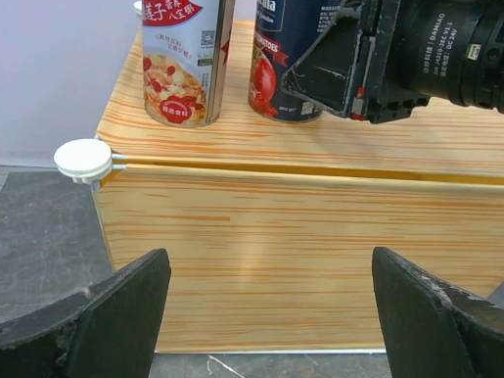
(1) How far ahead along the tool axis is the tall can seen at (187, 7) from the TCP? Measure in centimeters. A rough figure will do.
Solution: approximately 18 centimeters
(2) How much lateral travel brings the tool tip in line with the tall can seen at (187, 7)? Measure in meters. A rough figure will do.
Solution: 0.05 meters to the left
